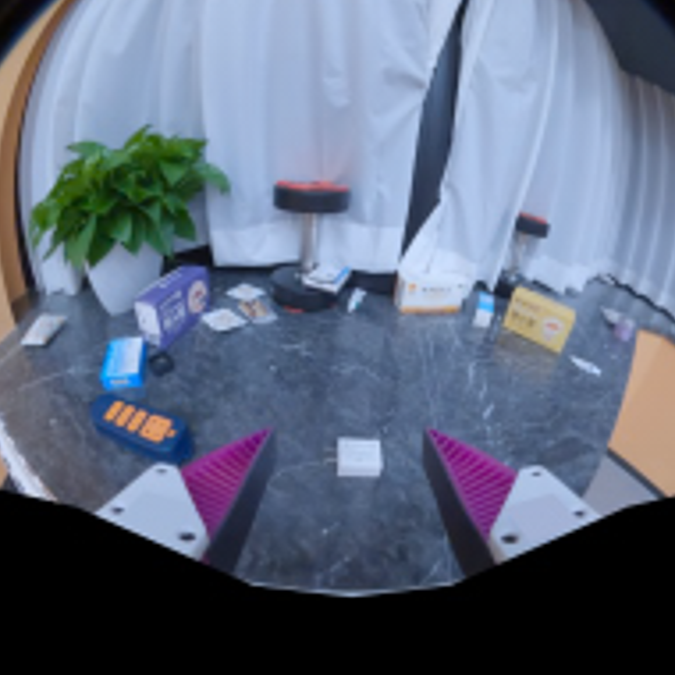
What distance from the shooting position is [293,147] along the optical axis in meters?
0.58

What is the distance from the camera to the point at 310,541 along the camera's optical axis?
27.5 centimetres

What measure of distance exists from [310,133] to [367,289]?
40.6cm

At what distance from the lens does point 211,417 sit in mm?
407

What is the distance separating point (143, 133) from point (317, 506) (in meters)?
0.68

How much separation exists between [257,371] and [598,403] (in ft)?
2.25

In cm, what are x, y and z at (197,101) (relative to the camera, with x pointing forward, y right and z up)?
(49.6, -33.3, 52.9)

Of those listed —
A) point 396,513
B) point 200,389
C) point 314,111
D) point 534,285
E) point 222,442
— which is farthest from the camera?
point 534,285

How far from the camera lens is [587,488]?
299 mm

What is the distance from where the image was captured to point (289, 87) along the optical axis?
47.2 cm

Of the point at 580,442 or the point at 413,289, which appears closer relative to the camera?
the point at 580,442

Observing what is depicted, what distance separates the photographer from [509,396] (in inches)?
19.33

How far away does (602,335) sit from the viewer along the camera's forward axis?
0.72 meters

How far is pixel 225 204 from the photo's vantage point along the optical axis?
638 millimetres

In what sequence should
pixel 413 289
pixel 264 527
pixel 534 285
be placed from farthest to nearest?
pixel 534 285
pixel 413 289
pixel 264 527

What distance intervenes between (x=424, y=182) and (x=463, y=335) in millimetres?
365

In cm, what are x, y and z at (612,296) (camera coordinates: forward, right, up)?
(110.0, 140.6, 17.7)

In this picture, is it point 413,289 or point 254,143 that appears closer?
point 254,143

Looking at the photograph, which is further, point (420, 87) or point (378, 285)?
point (378, 285)

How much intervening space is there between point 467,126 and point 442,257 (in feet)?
1.12

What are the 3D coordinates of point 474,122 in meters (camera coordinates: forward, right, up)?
(0.537, 0.313, 0.492)

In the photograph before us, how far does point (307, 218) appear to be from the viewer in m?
0.63

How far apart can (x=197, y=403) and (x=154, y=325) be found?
177mm
